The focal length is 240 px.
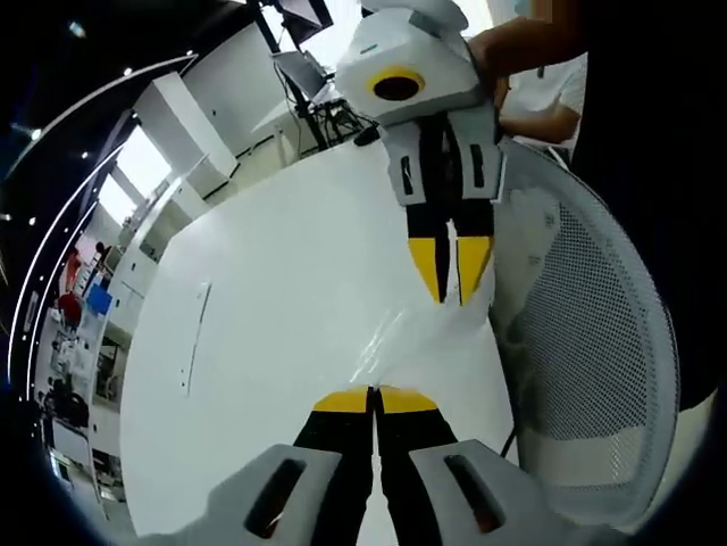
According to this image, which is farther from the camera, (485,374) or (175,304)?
(175,304)

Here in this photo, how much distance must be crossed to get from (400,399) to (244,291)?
46.2cm

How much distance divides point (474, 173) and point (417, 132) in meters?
0.047

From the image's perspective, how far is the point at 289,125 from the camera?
1948 mm

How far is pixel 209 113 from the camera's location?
9.681ft

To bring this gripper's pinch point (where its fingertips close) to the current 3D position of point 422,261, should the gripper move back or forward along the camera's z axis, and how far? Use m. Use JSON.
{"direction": "forward", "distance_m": 0.040}

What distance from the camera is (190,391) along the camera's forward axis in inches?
14.21

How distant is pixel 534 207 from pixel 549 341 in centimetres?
15.3

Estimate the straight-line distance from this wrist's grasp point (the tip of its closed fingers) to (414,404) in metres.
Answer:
0.044

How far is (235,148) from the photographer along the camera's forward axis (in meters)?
3.695

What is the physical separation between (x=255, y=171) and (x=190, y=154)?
1208 millimetres

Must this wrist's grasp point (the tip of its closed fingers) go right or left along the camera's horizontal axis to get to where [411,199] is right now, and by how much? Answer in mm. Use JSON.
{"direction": "right", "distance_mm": 31}

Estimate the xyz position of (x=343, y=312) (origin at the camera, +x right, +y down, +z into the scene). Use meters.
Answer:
(-0.038, 0.058, 0.354)

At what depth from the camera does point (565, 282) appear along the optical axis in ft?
0.619

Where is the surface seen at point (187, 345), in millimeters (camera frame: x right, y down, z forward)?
(-437, 174, 438)

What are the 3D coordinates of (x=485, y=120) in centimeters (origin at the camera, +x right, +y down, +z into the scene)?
(6.9, -9.1, 10.9)

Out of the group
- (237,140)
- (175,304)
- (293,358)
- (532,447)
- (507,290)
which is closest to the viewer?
(532,447)

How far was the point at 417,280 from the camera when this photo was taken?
0.342 m

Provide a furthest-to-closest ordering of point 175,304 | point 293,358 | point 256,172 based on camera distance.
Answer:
point 256,172 > point 175,304 > point 293,358

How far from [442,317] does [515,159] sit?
0.730ft

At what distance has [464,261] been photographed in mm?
145

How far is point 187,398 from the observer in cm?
35.3

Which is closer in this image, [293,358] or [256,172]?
[293,358]

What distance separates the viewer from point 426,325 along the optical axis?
0.985 ft

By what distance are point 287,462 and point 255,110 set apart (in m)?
4.782

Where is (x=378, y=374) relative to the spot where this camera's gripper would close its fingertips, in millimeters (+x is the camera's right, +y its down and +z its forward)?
(14, 78, 161)

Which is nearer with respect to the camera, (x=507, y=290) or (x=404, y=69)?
(x=404, y=69)
